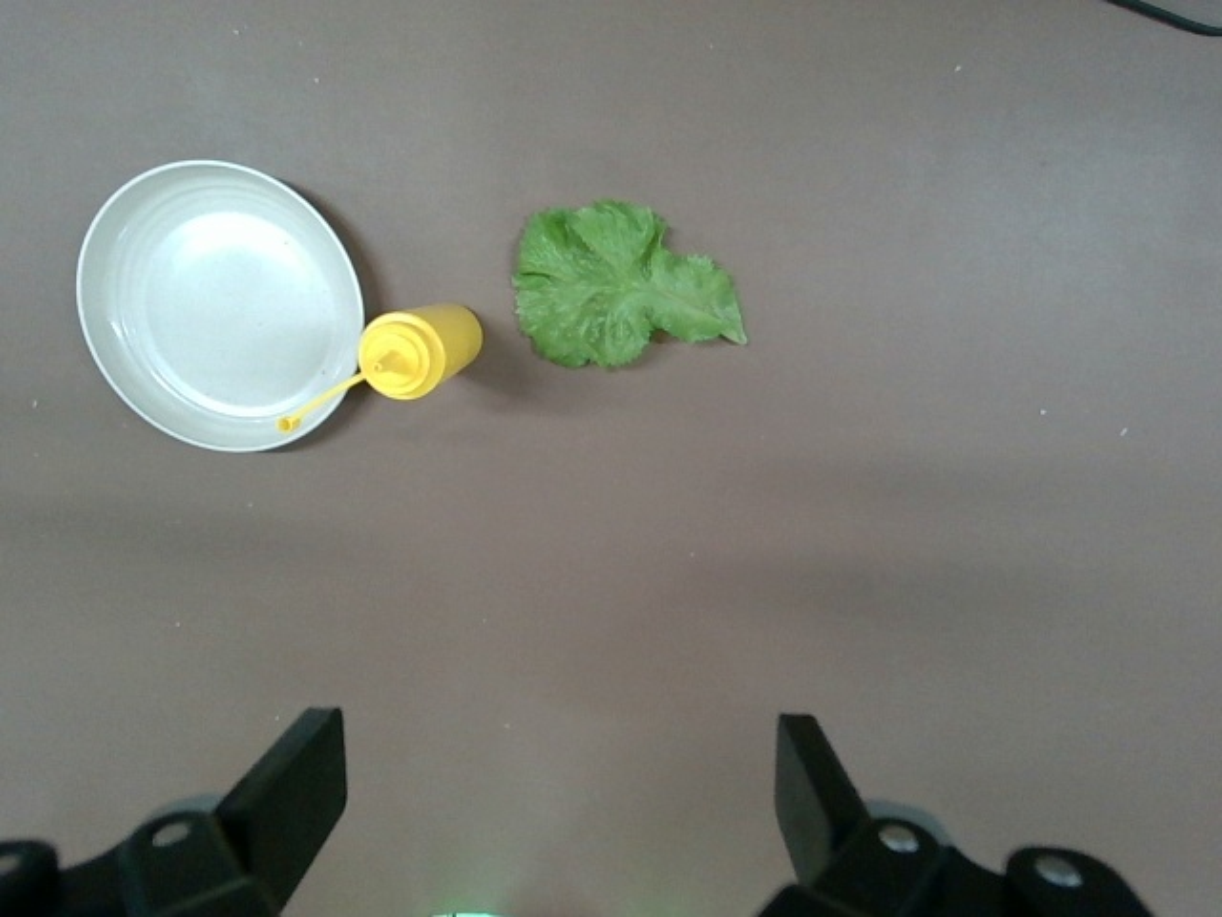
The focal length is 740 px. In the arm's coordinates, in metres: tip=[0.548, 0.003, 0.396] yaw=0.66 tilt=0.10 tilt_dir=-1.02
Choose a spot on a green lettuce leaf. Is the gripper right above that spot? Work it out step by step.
Green lettuce leaf: pixel (600, 285)
Going straight down, the gripper lands at: (601, 429)
Offset right in the picture ≈ 0.002 m
Offset up in the picture ≈ 0.104 m
Picture right, in the arm's axes = (cos(yaw), sin(yaw)) = (cos(0.66), sin(0.66)) = (0.790, 0.613)
Picture up, in the arm's axes = (-sin(yaw), cos(yaw)) = (-0.613, 0.790)
Move = offset right × picture right + offset up × picture up = 0.002 × (0.790, 0.613) + 0.104 × (-0.613, 0.790) = (-0.062, 0.083) m
Goal = tip + move = (0.548, 0.003) + (-0.062, 0.083) = (0.486, 0.086) m
Distance to move = √((-0.062)² + 0.083²) = 0.104 m
Lined up (within 0.02 m)? 0.104 ≥ 0.02, so no
